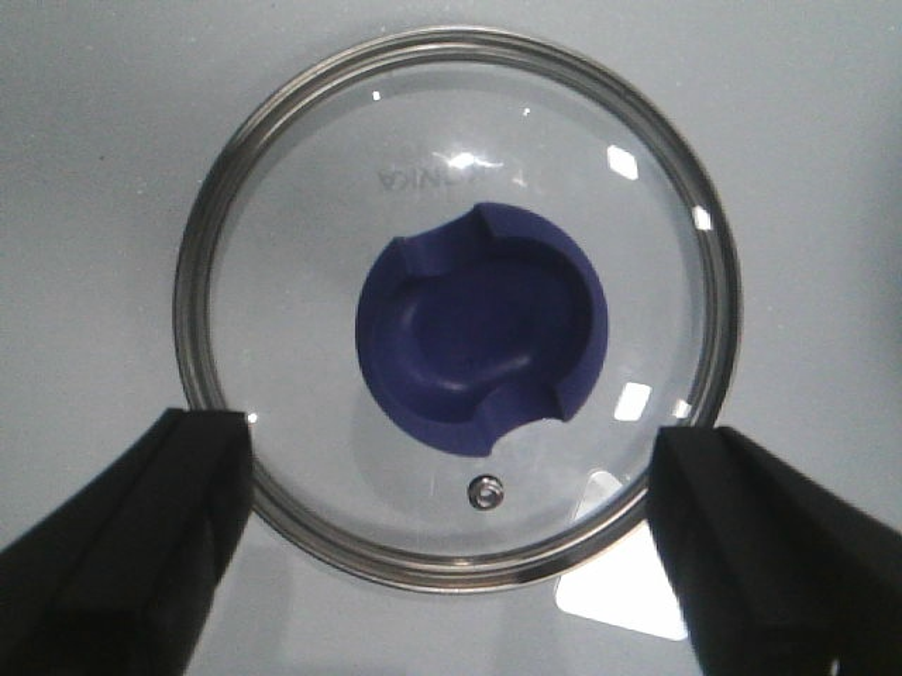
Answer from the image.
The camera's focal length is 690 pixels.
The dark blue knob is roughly 6 centimetres across.
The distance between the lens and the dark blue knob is 17 centimetres.
